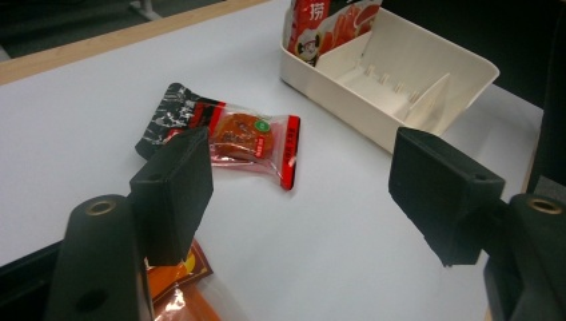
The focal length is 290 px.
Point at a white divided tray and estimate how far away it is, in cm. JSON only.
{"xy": [398, 78], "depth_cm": 41.4}
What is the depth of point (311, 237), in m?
0.256
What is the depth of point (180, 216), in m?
0.079
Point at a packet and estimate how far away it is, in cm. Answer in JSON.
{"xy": [252, 137], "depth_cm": 29.4}
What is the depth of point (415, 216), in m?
0.092
